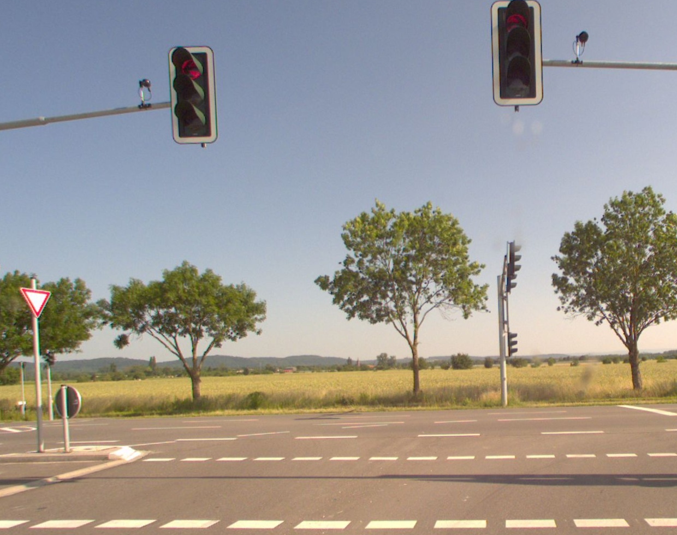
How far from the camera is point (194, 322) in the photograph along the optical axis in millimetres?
41493

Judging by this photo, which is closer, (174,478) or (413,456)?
(174,478)

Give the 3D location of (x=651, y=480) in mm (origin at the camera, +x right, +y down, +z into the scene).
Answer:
(3997, 2659, 5829)

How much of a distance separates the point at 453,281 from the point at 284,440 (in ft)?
62.3

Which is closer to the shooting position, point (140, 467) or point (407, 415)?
point (140, 467)

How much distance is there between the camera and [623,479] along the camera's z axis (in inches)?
237

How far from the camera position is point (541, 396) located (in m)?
30.4

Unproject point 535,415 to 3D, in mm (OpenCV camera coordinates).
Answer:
(6608, 4835, 16648)

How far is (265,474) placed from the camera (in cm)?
821

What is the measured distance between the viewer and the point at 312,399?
34.2m

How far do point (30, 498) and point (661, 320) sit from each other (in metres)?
36.5

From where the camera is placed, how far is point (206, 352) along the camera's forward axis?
38183mm

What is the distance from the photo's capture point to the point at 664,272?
3099 cm

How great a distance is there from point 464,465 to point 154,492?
14.0ft

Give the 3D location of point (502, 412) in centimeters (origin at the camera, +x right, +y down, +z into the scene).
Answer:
(610, 529, 1883)

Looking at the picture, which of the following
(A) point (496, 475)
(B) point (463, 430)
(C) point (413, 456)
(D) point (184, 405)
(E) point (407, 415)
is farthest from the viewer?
(D) point (184, 405)

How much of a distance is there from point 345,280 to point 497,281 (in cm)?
1146

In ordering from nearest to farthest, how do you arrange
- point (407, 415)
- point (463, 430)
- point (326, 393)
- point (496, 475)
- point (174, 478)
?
point (496, 475)
point (174, 478)
point (463, 430)
point (407, 415)
point (326, 393)

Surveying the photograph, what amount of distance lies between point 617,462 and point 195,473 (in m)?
6.57

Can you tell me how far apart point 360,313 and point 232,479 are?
93.3 feet

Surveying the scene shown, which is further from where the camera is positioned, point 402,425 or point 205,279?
point 205,279

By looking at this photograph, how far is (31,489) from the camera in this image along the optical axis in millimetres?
8243

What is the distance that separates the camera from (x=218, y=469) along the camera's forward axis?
8916mm
